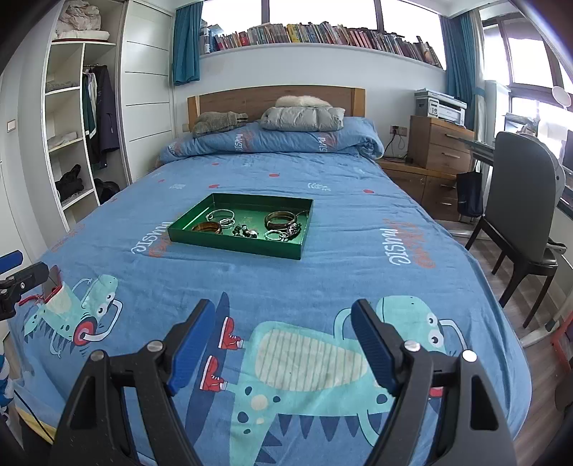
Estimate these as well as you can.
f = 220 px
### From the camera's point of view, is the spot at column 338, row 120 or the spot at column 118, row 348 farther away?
That's the spot at column 338, row 120.

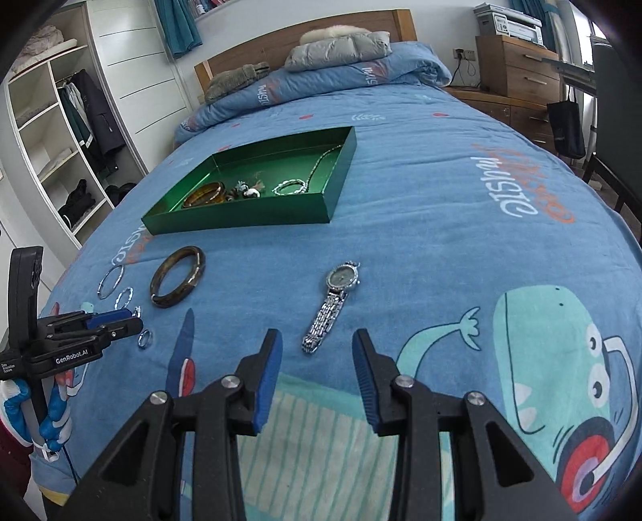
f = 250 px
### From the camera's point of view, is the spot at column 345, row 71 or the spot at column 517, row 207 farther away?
That's the spot at column 345, row 71.

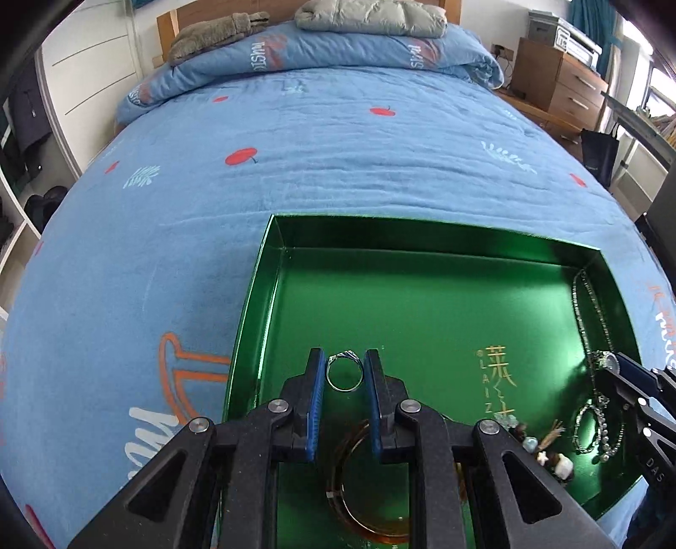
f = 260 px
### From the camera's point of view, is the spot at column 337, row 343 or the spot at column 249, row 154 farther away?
That's the spot at column 249, row 154.

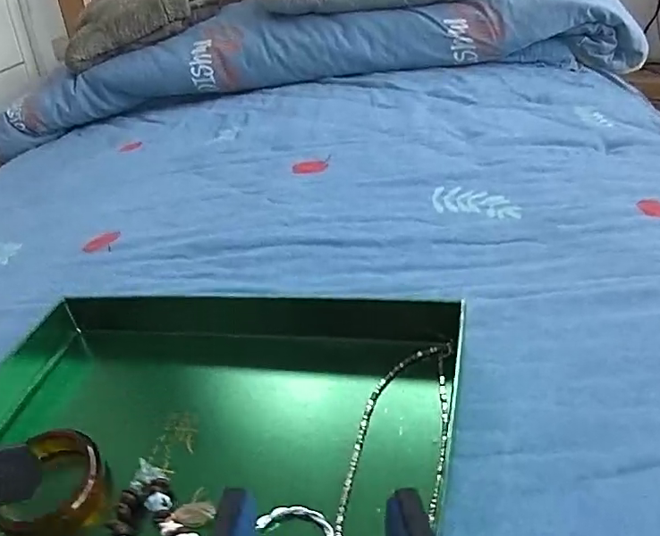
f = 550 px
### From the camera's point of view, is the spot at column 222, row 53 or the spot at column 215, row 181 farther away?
That's the spot at column 222, row 53.

